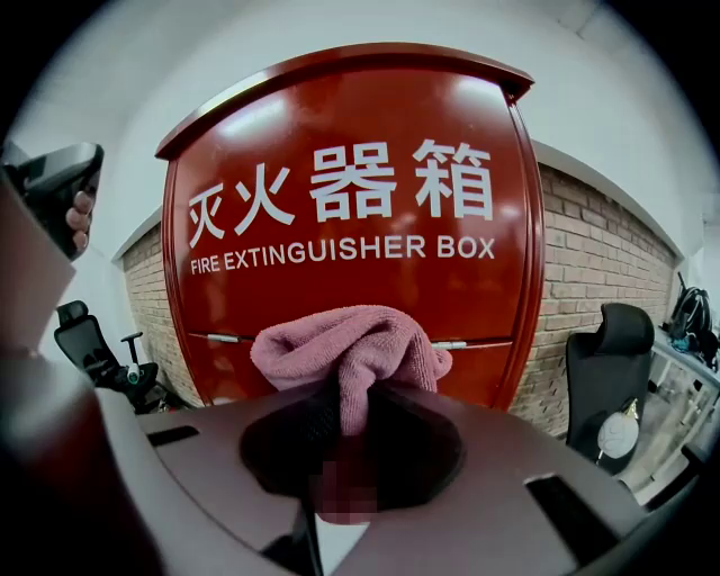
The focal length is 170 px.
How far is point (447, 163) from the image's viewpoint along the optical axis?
2.72 inches

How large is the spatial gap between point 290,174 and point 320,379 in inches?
4.60

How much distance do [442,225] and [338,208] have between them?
0.055 metres

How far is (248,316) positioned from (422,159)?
0.146 m

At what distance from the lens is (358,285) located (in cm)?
9.3

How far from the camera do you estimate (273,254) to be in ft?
0.311

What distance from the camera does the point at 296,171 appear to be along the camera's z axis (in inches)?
3.15

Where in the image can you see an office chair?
[602, 348]

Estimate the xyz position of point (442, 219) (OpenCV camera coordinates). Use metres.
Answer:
(0.043, -0.037, 0.078)

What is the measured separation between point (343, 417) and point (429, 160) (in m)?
0.148

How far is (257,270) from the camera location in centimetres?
9.9

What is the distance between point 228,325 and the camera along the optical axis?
0.114 m

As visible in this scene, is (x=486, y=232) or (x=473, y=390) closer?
(x=486, y=232)

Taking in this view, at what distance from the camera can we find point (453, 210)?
76 millimetres

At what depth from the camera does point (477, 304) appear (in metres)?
0.087

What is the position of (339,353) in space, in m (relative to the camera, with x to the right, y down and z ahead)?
(-0.010, 0.033, 0.089)
